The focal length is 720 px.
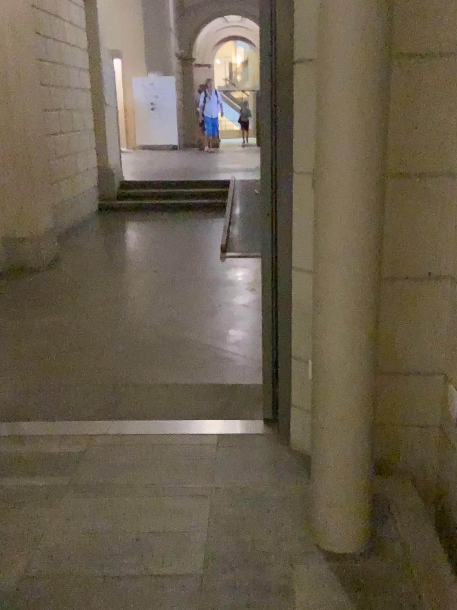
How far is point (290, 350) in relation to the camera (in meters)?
3.18

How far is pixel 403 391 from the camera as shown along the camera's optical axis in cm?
298

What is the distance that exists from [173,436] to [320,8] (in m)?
1.95

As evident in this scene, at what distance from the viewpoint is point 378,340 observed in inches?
117

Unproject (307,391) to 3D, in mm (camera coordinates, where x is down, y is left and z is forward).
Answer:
(365, -331, 3034)

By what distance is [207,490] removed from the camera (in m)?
2.91

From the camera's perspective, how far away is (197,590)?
2300 millimetres

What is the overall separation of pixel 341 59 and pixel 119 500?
1.82 m

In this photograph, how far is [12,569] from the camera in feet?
7.96

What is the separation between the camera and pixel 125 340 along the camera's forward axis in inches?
187

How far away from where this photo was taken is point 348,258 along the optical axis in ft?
7.25

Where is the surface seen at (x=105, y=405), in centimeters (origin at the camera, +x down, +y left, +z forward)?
(52, 64, 378)

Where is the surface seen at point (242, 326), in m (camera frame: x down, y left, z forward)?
(0.15, -0.09, 4.94)

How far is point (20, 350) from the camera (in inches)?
181

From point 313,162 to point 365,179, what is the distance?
62 centimetres

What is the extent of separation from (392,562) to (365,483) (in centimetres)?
35

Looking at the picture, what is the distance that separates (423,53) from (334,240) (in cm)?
89
